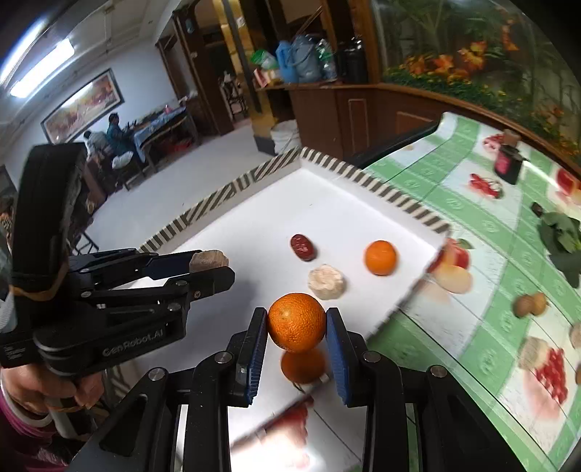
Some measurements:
camera range gap the spot at pixel (244, 89) over the orange at pixel (297, 322):
1.568 m
farther one between the spot at pixel (307, 110) and the block at pixel (209, 260):
the spot at pixel (307, 110)
sensor-to-spot at pixel (221, 300) distance:
0.203 m
proximity winner the spot at pixel (134, 107) vs the spot at pixel (127, 273):
the spot at pixel (127, 273)
Distance (the block at pixel (209, 260), the orange at pixel (297, 322)):
0.094 m
deeper of the spot at pixel (151, 175) and the spot at pixel (371, 249):
the spot at pixel (151, 175)
